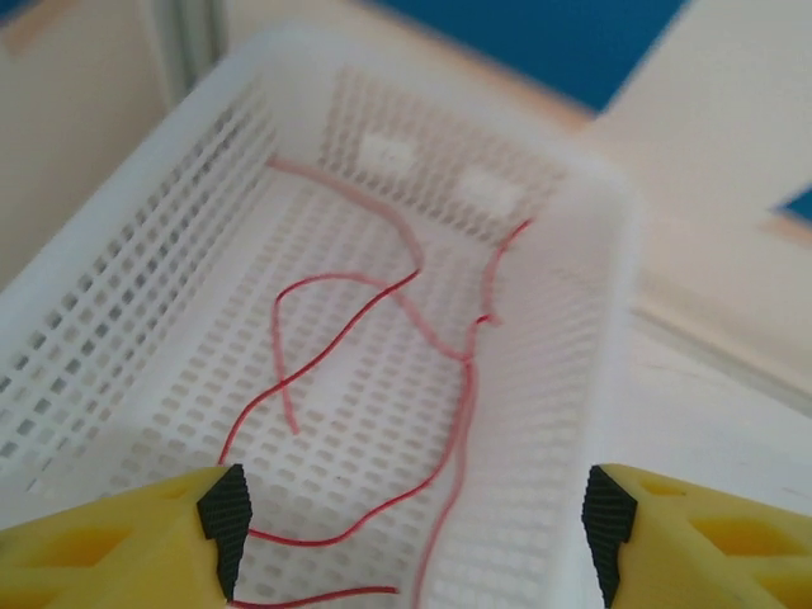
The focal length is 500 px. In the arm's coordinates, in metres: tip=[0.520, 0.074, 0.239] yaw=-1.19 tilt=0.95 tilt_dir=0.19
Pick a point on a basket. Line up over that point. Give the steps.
Basket: at (136, 343)
Going straight down, the gripper lands at: (314, 537)
Error right in the picture ≈ -0.108 m
Error up in the picture ≈ 0.095 m
Picture right, in the arm's axes = (cos(yaw), sin(yaw)) = (cos(-1.19), sin(-1.19)) = (0.372, -0.928)
Picture up, in the arm's axes = (-sin(yaw), cos(yaw)) = (0.928, 0.372)
Move = error right × picture right + error up × picture up = -0.108 × (0.372, -0.928) + 0.095 × (0.928, 0.372) = (0.048, 0.136) m
Target = tip + move = (0.520, 0.074) + (0.048, 0.136) = (0.568, 0.210) m
Distance to move = √(0.048² + 0.136²) = 0.144 m
Lined up before moving (within 0.02 m)? 0.144 ≥ 0.02, so no
